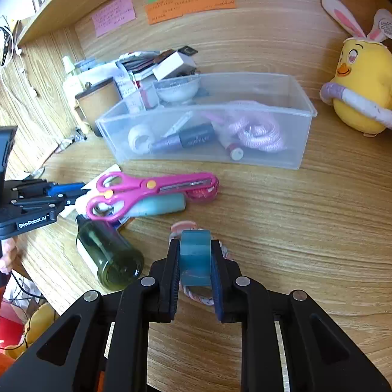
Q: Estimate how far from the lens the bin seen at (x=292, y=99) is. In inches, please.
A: roughly 8.6 in
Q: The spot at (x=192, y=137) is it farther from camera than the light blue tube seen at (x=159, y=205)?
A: yes
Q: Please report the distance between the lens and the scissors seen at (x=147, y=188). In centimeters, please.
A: roughly 17.3 cm
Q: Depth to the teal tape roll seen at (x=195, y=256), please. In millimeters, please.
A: roughly 99 mm
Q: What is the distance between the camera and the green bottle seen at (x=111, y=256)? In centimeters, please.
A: roughly 11.7 cm
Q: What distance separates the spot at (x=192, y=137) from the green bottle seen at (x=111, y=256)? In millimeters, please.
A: roughly 148 mm
